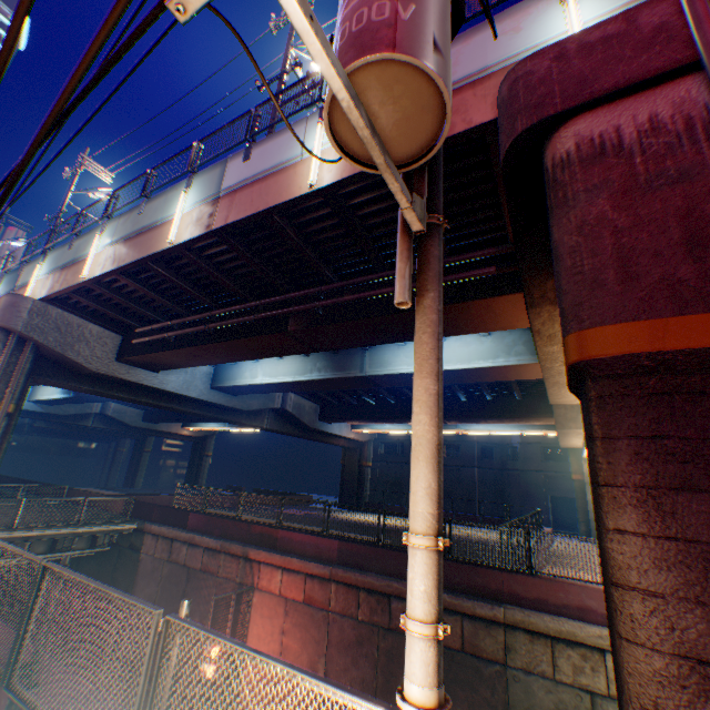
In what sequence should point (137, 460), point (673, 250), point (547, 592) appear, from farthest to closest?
1. point (137, 460)
2. point (547, 592)
3. point (673, 250)

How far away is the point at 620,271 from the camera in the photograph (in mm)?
3602

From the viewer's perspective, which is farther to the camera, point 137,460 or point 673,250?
point 137,460

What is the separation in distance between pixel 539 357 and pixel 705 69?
279 inches

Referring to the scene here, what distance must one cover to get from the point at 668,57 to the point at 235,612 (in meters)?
18.7

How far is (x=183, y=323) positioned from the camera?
14992 mm

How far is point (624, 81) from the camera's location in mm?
4145

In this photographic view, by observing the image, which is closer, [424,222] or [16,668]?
[424,222]

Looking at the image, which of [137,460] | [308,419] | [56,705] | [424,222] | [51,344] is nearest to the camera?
[424,222]

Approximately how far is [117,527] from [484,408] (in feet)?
73.7

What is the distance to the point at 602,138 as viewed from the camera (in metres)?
4.14

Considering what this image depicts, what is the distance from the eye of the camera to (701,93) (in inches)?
148

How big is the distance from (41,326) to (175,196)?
28.8 ft

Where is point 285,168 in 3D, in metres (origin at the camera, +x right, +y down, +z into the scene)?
(-1.69, -4.55, 8.63)

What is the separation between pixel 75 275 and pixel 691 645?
57.9 ft

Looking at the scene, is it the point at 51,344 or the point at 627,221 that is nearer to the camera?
the point at 627,221

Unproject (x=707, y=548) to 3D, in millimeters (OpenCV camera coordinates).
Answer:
(2717, 1493, 2738)

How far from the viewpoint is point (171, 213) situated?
35.8 ft

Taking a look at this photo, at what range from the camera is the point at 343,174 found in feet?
24.5

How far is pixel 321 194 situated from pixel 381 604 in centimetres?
1299

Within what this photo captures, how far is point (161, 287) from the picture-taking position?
43.2 ft

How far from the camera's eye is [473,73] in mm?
6500

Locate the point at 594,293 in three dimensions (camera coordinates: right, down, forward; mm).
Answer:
(2481, -639, 3684)
